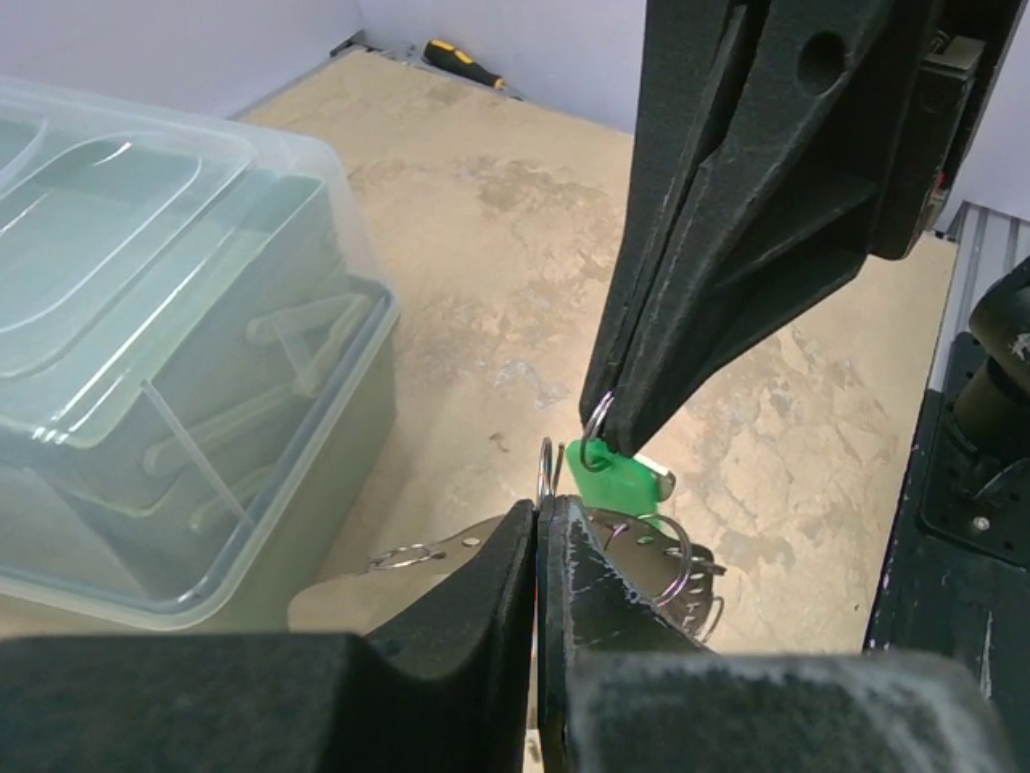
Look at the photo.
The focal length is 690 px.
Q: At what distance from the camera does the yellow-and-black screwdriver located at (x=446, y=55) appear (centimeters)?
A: 82.1 cm
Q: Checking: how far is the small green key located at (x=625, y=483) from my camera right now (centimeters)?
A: 15.1 cm
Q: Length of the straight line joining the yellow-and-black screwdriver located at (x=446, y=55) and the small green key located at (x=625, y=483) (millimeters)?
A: 811 mm
